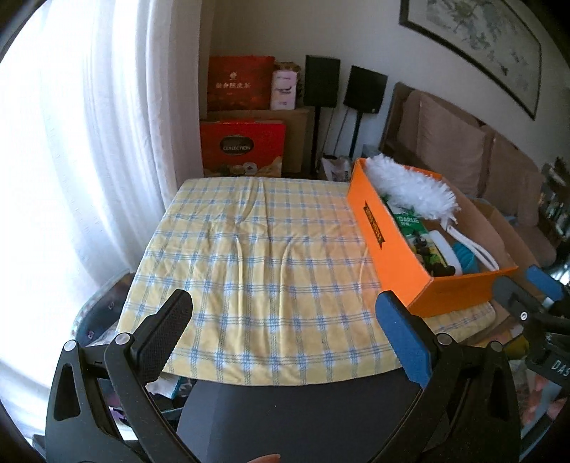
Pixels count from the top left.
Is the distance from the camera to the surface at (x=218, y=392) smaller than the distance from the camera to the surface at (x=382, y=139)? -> Yes.
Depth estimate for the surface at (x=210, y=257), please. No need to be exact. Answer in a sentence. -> It's roughly 30 centimeters from the lens.
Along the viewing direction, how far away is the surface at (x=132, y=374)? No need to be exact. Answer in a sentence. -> The camera is 4 centimeters from the surface at (x=132, y=374).
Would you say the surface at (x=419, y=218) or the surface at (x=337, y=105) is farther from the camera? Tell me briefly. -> Farther: the surface at (x=337, y=105)
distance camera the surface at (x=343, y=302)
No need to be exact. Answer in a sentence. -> The surface at (x=343, y=302) sits about 26 centimeters away.
